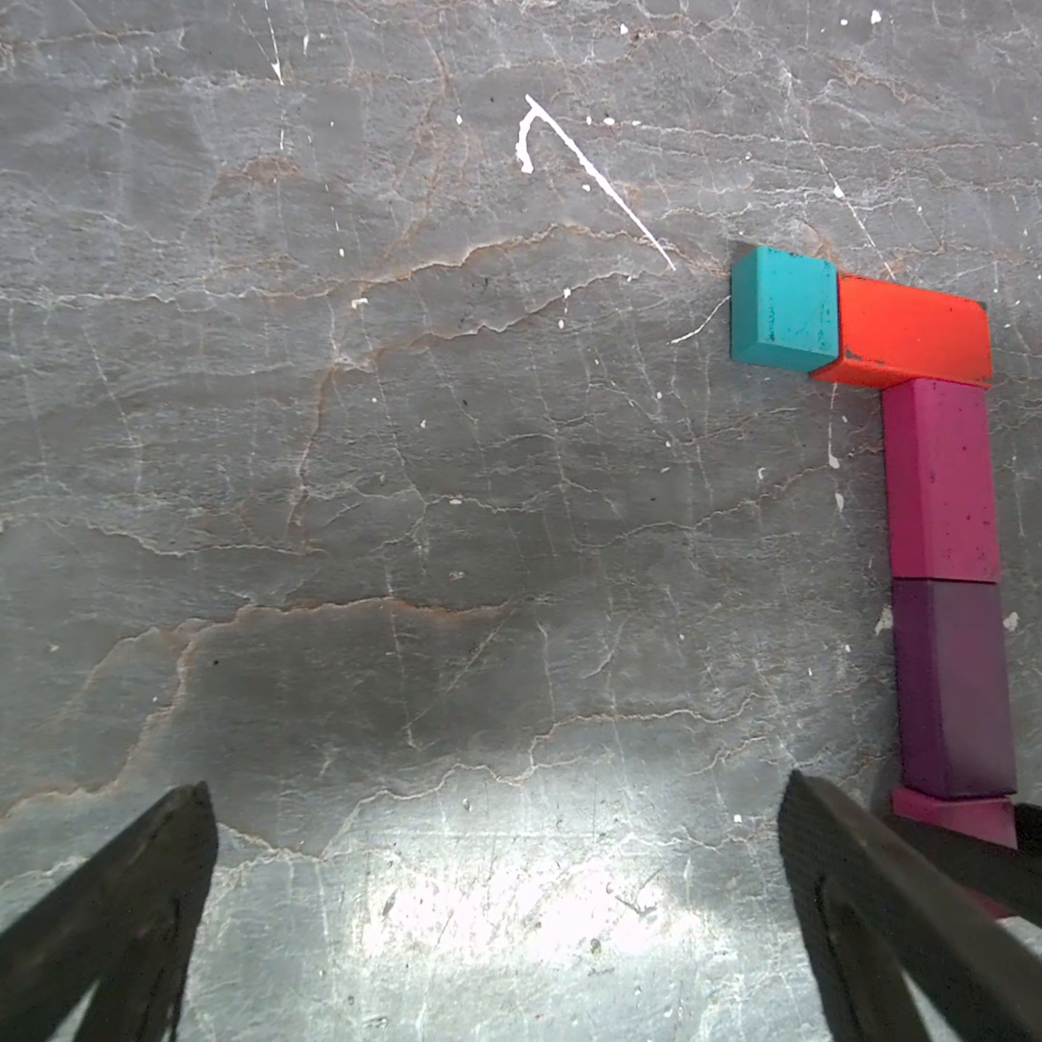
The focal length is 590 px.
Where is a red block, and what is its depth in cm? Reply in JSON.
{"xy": [909, 340], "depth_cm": 19.3}
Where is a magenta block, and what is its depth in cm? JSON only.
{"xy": [940, 478], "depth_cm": 18.9}
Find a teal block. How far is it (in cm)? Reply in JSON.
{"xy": [785, 305], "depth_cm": 18.4}
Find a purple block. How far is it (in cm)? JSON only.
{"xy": [953, 690], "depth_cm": 18.0}
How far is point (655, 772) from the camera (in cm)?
16.9
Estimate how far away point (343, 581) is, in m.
0.16
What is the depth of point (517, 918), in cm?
15.5
